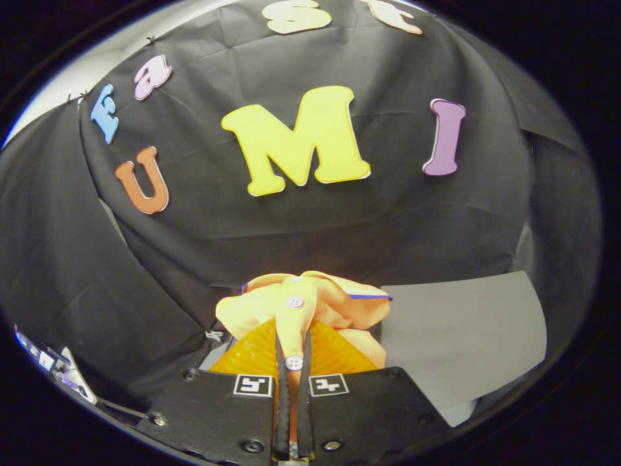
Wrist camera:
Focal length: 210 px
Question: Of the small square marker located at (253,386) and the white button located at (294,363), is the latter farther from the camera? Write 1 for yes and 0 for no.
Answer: 1

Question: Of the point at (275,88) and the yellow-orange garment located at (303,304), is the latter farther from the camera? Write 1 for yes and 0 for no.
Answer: 0

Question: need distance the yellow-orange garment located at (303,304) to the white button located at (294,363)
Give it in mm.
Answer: 46 mm

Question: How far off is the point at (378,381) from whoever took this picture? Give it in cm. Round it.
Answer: 6 cm

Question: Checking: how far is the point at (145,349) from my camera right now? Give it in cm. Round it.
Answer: 77 cm

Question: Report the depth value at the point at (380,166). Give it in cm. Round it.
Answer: 55 cm

